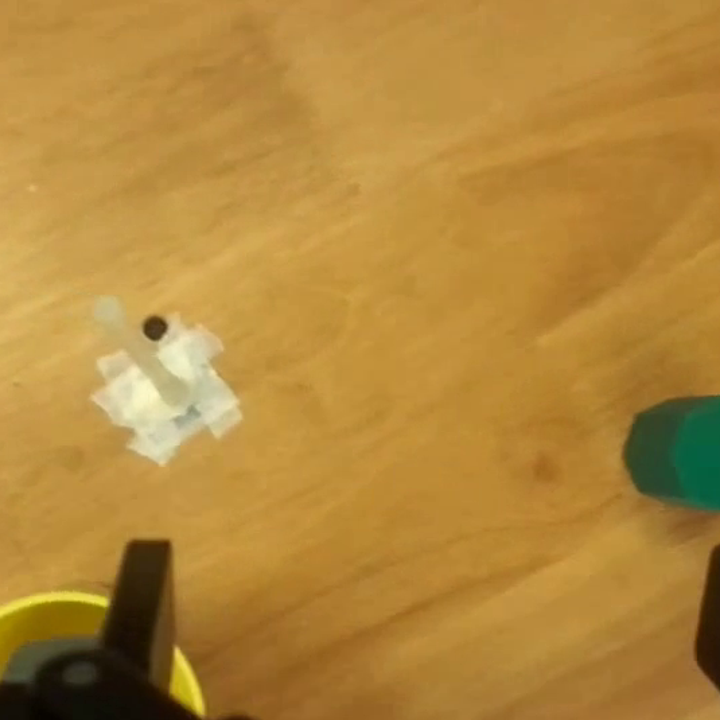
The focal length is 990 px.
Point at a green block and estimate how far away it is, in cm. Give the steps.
Location: (703, 454)
Endpoints: (690, 506), (718, 396)
Apparent size = sqrt((718 - 690)^2 + (506 - 396)^2) = 114 px
True size ≈ 3.8 cm
Distance from the camera = focal length * true size / apparent size = 990 * 3.8 / 114 = 33.0 cm
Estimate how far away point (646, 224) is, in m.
0.36
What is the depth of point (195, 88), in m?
0.35
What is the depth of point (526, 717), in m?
0.37
